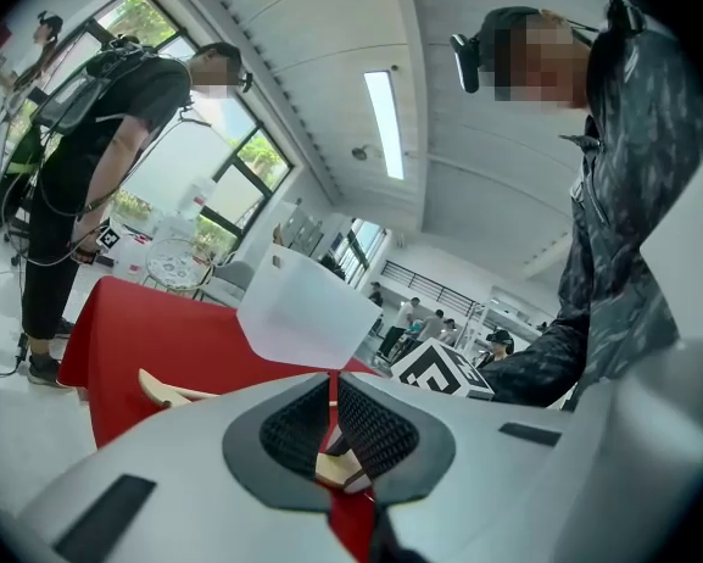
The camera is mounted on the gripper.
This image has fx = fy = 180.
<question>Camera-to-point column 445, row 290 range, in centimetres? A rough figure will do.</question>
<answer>around 417 cm</answer>
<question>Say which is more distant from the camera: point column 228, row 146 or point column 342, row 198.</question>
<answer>point column 342, row 198</answer>
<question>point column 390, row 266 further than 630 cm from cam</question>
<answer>no</answer>
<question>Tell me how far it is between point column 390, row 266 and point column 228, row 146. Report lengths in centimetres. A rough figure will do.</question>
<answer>around 416 cm</answer>
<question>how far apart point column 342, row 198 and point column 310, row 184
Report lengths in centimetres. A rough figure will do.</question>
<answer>around 99 cm</answer>
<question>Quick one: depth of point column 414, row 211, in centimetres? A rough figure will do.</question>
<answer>around 320 cm</answer>
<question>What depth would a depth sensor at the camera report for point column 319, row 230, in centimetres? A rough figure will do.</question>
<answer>around 336 cm</answer>
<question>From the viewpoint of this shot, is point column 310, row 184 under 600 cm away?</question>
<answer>yes</answer>
